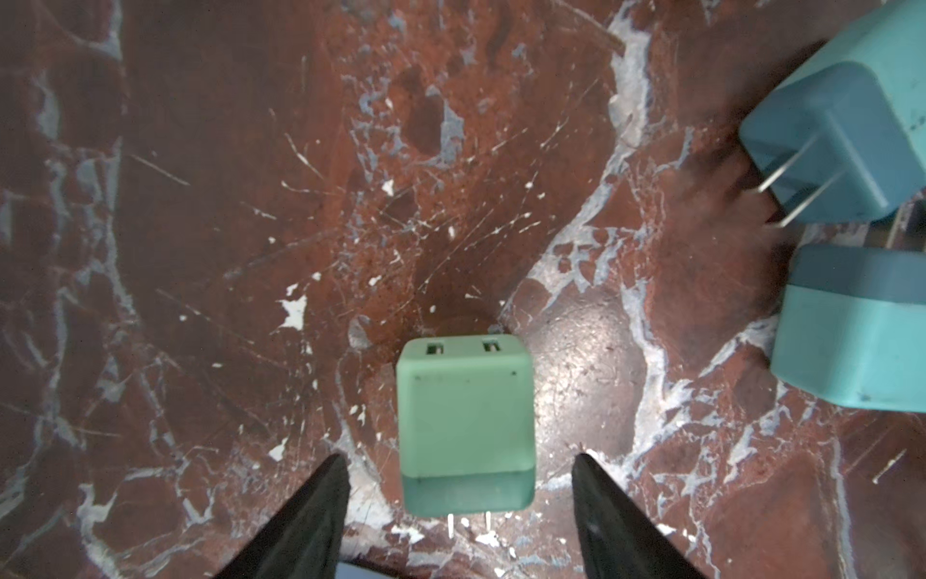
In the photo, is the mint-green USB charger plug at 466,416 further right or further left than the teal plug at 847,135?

left

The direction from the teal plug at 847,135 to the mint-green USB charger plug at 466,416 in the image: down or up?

down

